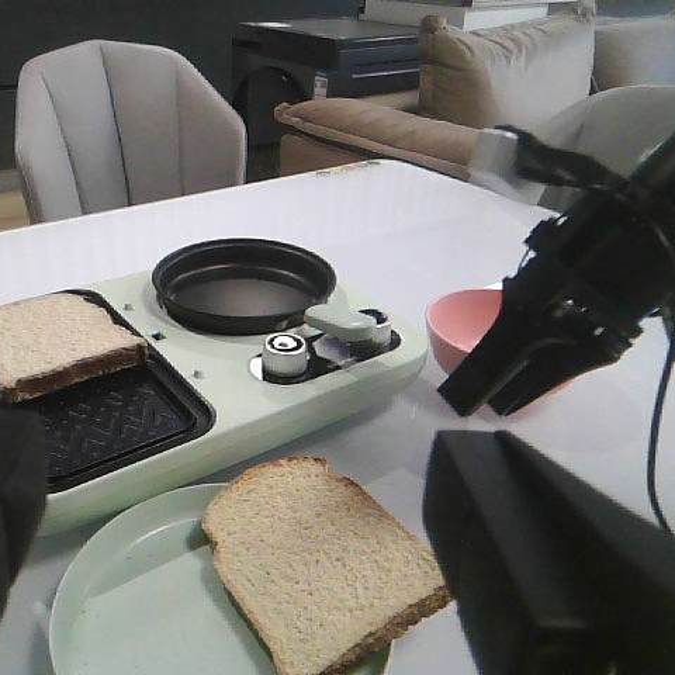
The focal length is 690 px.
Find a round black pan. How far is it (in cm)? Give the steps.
Location: (245, 281)
Endpoints: (152, 286), (335, 286)
Span in the image = 335 - 152 = 183 px
Physical span ≈ 16.1 cm
Depth = focal length · physical span / span in the image = 690 · 16.1 / 183 = 60.7 cm
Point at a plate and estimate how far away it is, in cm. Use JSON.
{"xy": [124, 603], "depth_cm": 39.7}
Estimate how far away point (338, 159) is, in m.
1.863
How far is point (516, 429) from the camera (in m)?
0.548
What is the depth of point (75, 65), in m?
1.385
